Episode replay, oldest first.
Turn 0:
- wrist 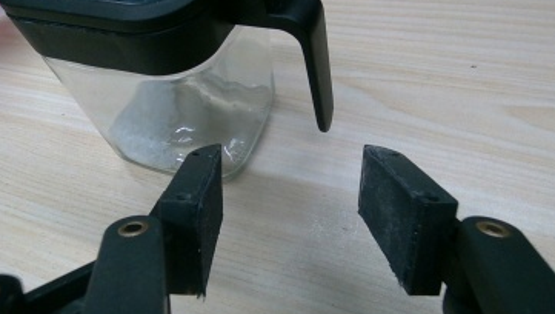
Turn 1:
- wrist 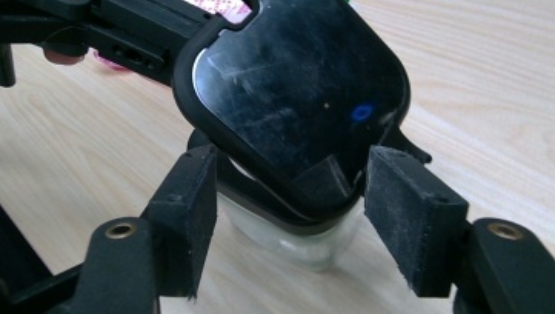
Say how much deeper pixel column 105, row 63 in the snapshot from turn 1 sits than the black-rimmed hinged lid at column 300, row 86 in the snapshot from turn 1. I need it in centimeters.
17.8 centimeters
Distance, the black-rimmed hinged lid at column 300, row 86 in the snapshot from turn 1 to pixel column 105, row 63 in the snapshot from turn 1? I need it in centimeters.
25.2 centimeters
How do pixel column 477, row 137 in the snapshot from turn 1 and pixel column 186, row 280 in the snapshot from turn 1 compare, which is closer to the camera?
pixel column 186, row 280 in the snapshot from turn 1
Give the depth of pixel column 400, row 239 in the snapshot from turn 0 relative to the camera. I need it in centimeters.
7.7 centimeters
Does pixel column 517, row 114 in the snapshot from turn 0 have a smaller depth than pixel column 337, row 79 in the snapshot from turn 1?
no
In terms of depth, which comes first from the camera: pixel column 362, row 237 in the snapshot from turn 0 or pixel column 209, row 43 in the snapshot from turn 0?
pixel column 209, row 43 in the snapshot from turn 0
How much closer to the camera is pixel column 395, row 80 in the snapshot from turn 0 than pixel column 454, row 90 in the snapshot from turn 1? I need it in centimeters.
5.7 centimeters
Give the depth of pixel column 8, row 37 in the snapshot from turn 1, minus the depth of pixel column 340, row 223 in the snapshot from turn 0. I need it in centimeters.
-4.2 centimeters
